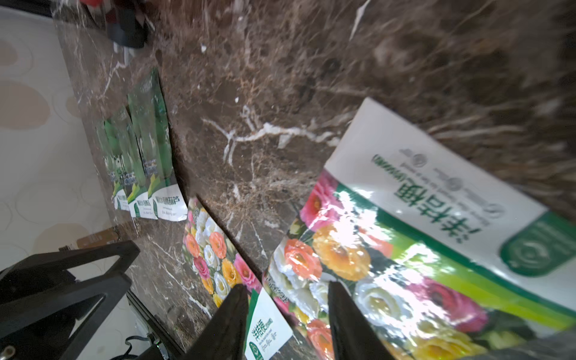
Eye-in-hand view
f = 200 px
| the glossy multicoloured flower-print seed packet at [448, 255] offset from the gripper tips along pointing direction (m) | 0.011 |
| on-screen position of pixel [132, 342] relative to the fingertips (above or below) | below |
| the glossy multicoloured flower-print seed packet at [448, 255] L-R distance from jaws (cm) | 7.9 to the right |
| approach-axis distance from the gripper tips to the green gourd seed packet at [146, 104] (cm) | 21.0 |
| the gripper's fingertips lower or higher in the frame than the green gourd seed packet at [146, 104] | lower |
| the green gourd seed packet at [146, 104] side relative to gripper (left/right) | left |
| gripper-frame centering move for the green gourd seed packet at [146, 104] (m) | 0.184 to the left / 0.052 up |
